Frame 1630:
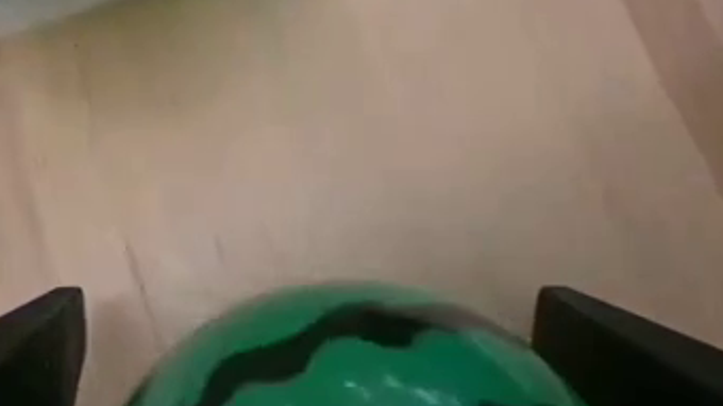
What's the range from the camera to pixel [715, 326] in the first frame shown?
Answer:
119 millimetres
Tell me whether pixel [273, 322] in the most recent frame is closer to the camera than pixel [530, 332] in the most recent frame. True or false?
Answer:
True
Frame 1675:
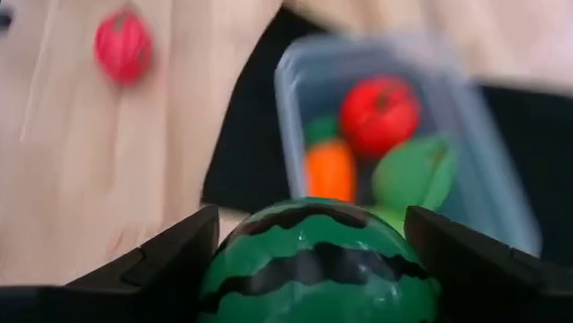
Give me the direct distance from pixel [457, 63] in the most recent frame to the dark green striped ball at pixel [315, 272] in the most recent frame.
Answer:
330 millimetres
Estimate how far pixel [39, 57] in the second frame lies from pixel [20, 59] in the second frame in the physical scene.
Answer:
20 millimetres
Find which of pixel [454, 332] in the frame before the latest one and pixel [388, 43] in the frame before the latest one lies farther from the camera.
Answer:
Pixel [388, 43] in the frame before the latest one
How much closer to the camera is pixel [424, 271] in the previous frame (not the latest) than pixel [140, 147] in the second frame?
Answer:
177 millimetres
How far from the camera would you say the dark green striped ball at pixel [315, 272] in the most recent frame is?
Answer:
65 millimetres
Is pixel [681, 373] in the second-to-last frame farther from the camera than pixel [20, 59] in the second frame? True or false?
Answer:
False
